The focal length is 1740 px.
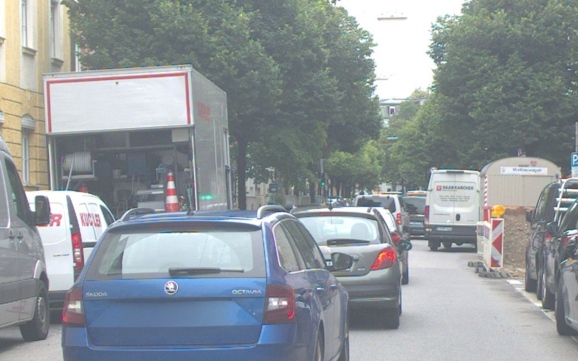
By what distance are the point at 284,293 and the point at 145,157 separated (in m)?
20.6

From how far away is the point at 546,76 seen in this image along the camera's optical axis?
6115cm

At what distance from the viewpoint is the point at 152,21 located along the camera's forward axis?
4706 centimetres

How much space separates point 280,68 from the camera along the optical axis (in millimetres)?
46401

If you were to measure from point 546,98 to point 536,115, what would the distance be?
699 millimetres

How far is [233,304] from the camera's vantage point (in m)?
11.0

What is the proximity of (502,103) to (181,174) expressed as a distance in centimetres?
3059

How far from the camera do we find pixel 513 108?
6066cm

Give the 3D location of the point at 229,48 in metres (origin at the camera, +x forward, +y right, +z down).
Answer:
(45.89, -1.55, -3.45)

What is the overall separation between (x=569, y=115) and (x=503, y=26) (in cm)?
393

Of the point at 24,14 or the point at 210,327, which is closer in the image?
the point at 210,327

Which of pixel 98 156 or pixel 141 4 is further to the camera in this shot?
pixel 141 4

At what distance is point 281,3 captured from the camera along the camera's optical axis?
50.4 m

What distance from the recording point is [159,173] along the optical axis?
104 ft

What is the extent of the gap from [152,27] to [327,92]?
43.3 ft

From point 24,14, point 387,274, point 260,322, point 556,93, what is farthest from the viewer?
point 556,93

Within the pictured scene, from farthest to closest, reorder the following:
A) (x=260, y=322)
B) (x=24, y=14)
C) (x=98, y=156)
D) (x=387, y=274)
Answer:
(x=24, y=14) > (x=98, y=156) > (x=387, y=274) > (x=260, y=322)

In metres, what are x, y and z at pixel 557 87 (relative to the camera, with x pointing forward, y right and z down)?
(60.84, 9.41, -3.25)

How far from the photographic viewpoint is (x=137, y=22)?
46784 mm

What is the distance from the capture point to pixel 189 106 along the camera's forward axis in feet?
96.6

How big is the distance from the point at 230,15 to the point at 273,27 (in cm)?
201

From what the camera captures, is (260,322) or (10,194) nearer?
(260,322)

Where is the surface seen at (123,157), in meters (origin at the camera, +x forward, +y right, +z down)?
(31.88, -3.03, -0.42)
